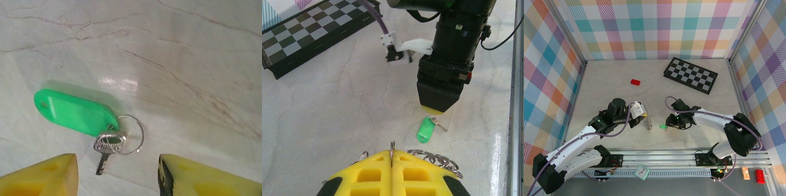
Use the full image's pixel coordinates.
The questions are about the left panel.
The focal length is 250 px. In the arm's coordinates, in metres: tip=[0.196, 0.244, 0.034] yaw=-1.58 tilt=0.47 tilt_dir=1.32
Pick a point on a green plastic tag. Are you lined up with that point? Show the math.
Green plastic tag: pixel (75, 111)
Where the gripper would land: (141, 132)
Offset right in the image ≈ -0.033 m
Offset up in the image ≈ 0.006 m
Image right, in the arm's axes = (cos(yaw), sin(yaw)) = (cos(-1.58), sin(-1.58)) = (-0.009, -1.000)
Image up, in the arm's axes = (-sin(yaw), cos(yaw)) = (1.000, -0.009)
Move = offset right × image right + offset up × image up = -0.033 × (-0.009, -1.000) + 0.006 × (1.000, -0.009) = (0.006, 0.033) m
Goal = tip + move = (0.196, 0.244) + (0.006, 0.033) = (0.202, 0.277) m
Distance to move = √(0.006² + 0.033²) = 0.034 m
Lined up (within 0.02 m)? 0.034 ≥ 0.02, so no
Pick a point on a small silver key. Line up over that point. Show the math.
Small silver key: pixel (108, 146)
Where the gripper would land: (141, 132)
Offset right in the image ≈ -0.014 m
Offset up in the image ≈ -0.008 m
Image right, in the arm's axes = (cos(yaw), sin(yaw)) = (cos(-1.58), sin(-1.58)) = (-0.009, -1.000)
Image up, in the arm's axes = (-sin(yaw), cos(yaw)) = (1.000, -0.009)
Move = offset right × image right + offset up × image up = -0.014 × (-0.009, -1.000) + (-0.008) × (1.000, -0.009) = (-0.008, 0.014) m
Goal = tip + move = (0.196, 0.244) + (-0.008, 0.014) = (0.188, 0.258) m
Distance to move = √((-0.008)² + 0.014²) = 0.016 m
Lined up before the move (within 0.02 m)? 0.016 < 0.02, so yes
